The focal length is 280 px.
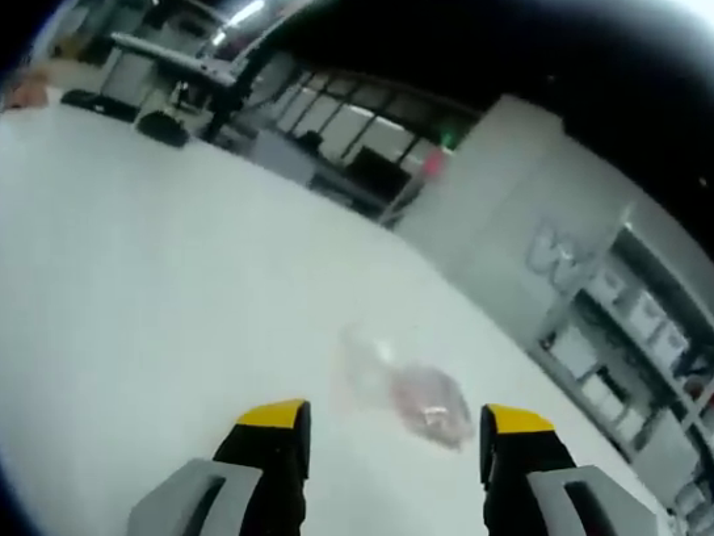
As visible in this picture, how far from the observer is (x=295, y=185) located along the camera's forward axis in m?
0.657

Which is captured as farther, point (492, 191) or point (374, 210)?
point (374, 210)

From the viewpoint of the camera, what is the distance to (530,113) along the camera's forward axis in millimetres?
2125

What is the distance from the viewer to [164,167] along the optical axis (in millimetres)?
265

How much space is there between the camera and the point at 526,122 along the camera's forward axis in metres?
2.148

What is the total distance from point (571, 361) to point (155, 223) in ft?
7.578

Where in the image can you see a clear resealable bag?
(399, 392)

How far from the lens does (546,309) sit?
2000 millimetres

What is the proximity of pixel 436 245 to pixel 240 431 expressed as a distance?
2.589 meters

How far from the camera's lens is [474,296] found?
2.361 metres

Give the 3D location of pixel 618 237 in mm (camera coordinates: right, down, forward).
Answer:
(1971, -266, 1412)

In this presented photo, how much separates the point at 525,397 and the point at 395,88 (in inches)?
171.67

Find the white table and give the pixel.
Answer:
[121, 294]

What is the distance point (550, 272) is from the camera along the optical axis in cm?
202.7

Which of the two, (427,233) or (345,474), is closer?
(345,474)

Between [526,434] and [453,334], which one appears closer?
[526,434]

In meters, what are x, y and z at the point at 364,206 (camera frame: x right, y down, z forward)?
(0.065, -0.595, 2.681)

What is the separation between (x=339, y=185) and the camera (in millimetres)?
2232

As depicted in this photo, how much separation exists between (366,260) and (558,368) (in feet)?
6.392
